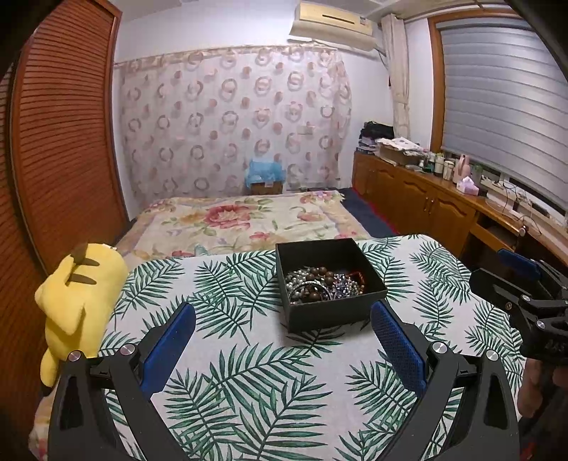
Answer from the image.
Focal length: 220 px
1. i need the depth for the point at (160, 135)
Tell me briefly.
1.65 meters, roughly.
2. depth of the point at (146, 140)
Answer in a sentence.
The depth is 1.62 meters.
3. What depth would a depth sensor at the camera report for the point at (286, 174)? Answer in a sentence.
It's roughly 2.14 meters from the lens.
